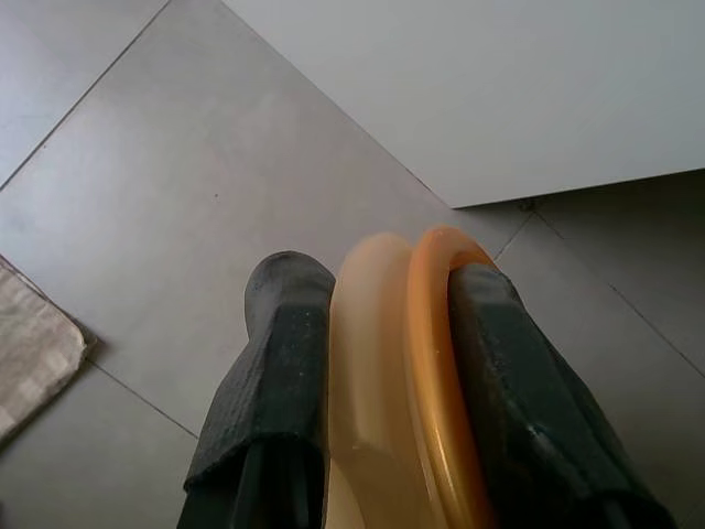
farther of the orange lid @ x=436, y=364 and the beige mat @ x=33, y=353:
The beige mat
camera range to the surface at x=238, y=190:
619mm
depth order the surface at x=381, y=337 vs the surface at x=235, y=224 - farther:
The surface at x=235, y=224
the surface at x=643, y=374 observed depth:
810mm
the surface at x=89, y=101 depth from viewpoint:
583mm
